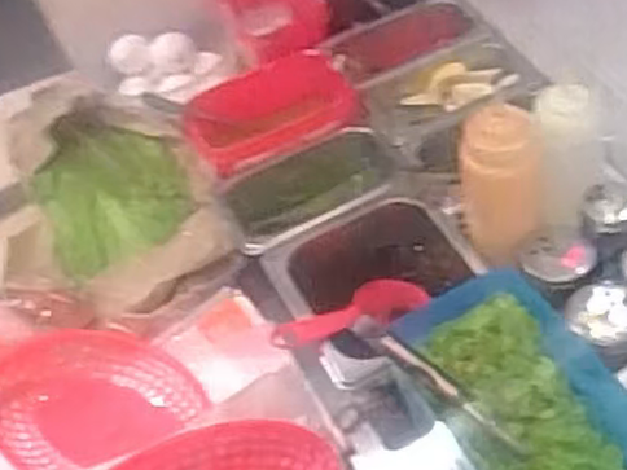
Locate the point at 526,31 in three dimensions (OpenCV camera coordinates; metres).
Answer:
(0.239, -0.227, 1.088)

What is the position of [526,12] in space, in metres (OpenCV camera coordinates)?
(0.239, -0.249, 1.091)

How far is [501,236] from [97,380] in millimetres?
375

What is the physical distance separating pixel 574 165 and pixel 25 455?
519 mm

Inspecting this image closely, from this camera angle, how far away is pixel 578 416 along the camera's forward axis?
28.75 inches

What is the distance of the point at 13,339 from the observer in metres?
0.91

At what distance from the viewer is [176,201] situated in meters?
0.96

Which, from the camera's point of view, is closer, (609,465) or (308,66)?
(609,465)

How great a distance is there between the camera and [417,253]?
912 mm

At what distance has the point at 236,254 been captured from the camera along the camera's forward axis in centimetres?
89.8

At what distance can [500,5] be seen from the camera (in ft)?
3.67

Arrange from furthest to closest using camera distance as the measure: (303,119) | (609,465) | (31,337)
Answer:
(303,119) > (31,337) > (609,465)

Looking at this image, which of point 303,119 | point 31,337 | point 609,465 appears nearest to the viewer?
point 609,465

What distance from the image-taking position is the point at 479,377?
2.451 ft

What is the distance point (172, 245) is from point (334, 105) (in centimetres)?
21.6

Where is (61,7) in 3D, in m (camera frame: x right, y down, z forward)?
(-0.264, -0.242, 1.126)

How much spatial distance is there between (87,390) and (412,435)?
286mm

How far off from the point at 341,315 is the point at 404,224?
5.25 inches

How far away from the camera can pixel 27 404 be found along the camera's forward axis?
88.9cm

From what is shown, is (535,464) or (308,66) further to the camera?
(308,66)

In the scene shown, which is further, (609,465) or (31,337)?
(31,337)

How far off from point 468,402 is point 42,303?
41.8 centimetres

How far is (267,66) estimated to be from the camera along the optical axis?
40.20 inches
